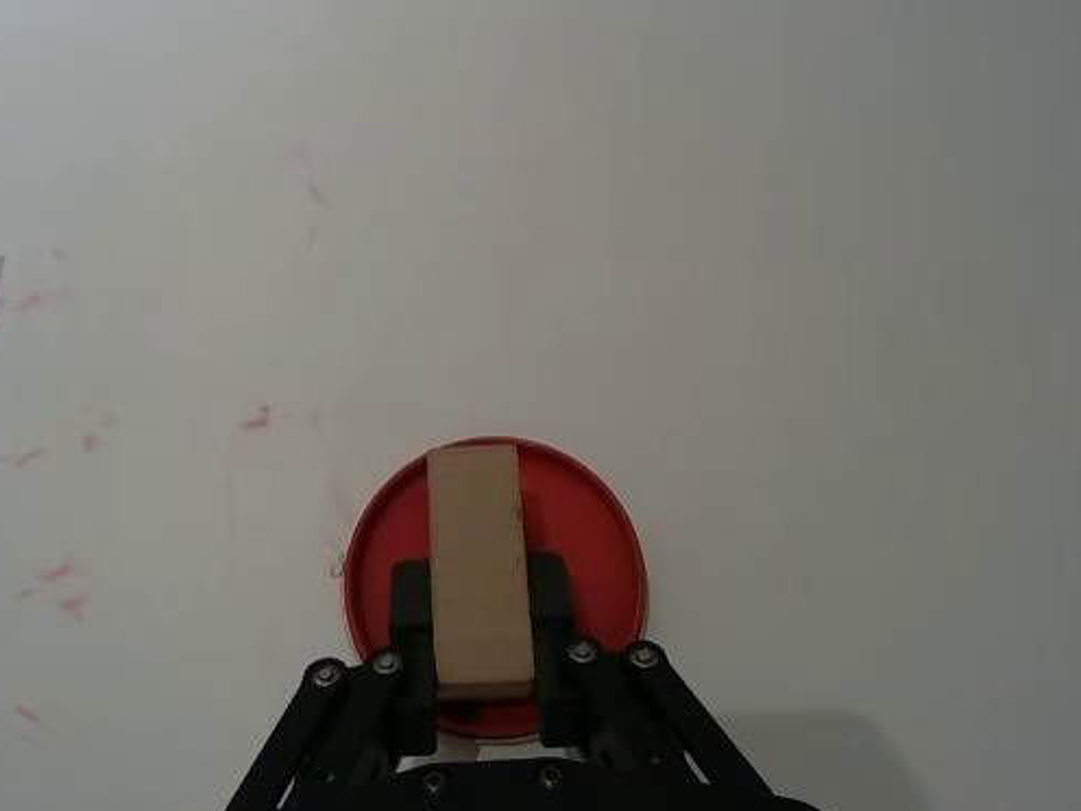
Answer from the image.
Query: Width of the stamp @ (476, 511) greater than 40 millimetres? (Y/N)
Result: N.
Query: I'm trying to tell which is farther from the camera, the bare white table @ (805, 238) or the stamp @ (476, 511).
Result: bare white table
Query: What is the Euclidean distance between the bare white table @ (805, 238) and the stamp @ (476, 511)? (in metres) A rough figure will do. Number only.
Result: 0.13
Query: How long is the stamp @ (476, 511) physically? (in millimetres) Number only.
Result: 49
